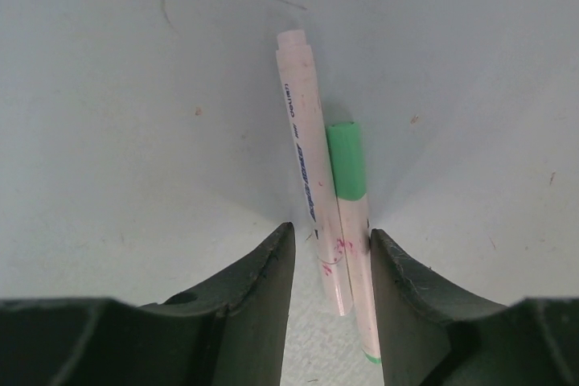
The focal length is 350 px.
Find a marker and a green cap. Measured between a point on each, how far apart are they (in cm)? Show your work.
Marker: pixel (295, 54), depth ≈ 11.8 cm
Green cap: pixel (345, 146), depth ≈ 13.2 cm
Difference across the image ≈ 3.4 cm
Depth difference = 13.2 − 11.8 = 1.4 cm
Straight-line distance = √(difference across the image² + depth difference²) = √(3.4² + 1.4²) = 3.7 cm
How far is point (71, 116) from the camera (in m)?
0.13
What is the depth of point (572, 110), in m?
0.15
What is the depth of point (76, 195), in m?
0.14
